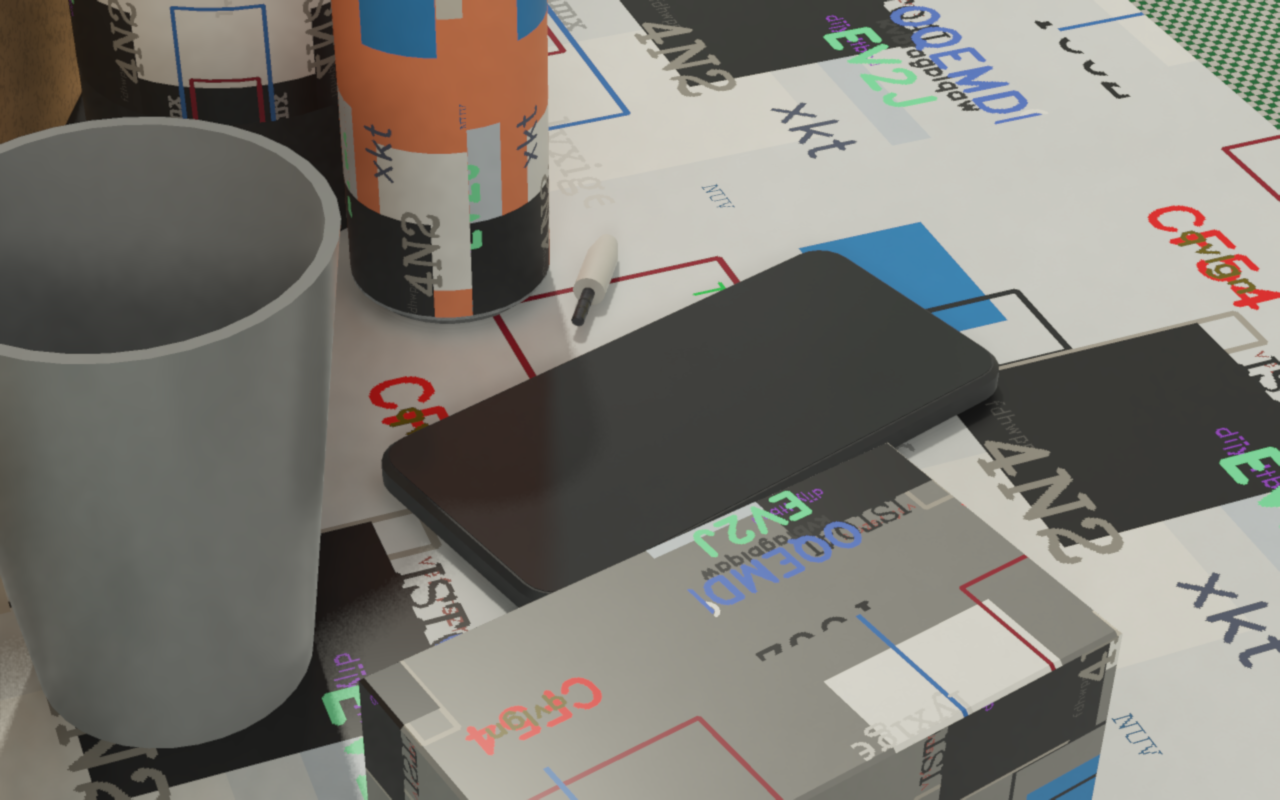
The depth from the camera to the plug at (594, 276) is 63 centimetres.
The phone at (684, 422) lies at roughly 58 centimetres from the camera.
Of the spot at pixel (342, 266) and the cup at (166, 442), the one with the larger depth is the spot at pixel (342, 266).
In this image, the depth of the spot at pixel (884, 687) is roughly 42 centimetres.
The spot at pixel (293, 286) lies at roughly 45 centimetres from the camera.
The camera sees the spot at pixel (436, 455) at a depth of 57 centimetres.
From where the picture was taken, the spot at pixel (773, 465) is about 57 centimetres away.
